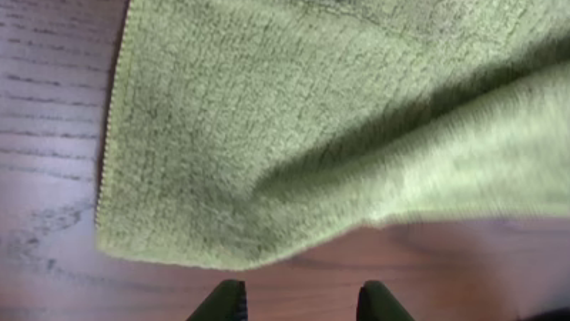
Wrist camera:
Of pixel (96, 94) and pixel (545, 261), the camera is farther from pixel (545, 261).
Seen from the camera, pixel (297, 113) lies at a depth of 8 inches.
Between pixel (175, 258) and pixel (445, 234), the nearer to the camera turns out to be pixel (175, 258).
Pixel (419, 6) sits 8 inches from the camera.
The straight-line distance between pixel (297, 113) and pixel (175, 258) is 4 inches.
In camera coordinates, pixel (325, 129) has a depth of 9 inches.
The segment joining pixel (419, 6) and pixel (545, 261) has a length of 13 inches.
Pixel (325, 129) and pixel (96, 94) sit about 4 inches from each other.
